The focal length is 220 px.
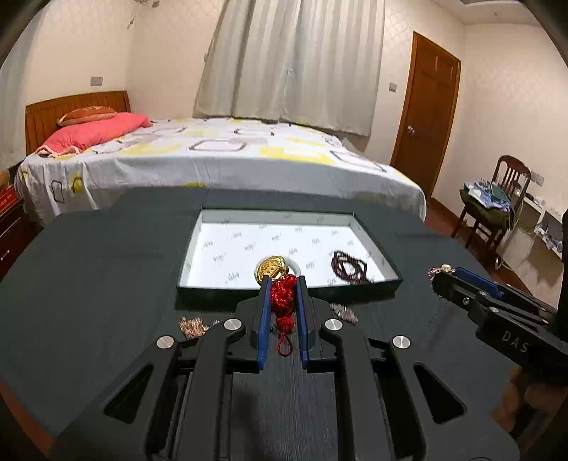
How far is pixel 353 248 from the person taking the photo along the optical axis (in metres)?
0.412

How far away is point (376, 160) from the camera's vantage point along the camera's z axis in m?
2.130

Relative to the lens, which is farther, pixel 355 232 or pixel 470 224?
pixel 470 224

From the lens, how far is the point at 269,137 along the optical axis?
1058 millimetres

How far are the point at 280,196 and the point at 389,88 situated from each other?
203.4 cm

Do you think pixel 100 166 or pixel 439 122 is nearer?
pixel 100 166

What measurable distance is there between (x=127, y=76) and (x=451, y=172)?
3800 mm

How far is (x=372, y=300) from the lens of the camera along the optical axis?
0.303 m

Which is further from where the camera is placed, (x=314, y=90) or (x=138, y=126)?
(x=314, y=90)

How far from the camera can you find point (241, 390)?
173mm

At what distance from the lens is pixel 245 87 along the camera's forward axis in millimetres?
1586

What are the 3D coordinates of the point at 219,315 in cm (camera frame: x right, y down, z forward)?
(-8.1, 10.8, 25.0)

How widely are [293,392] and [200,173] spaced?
0.623m

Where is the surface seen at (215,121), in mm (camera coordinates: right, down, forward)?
(-540, -839, 1505)

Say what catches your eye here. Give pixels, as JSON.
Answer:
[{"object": "gold charm", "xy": [272, 270]}, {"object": "red knotted cord", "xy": [284, 301]}]

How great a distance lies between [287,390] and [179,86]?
2.273 meters

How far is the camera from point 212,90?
1.576 meters

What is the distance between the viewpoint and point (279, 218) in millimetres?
444
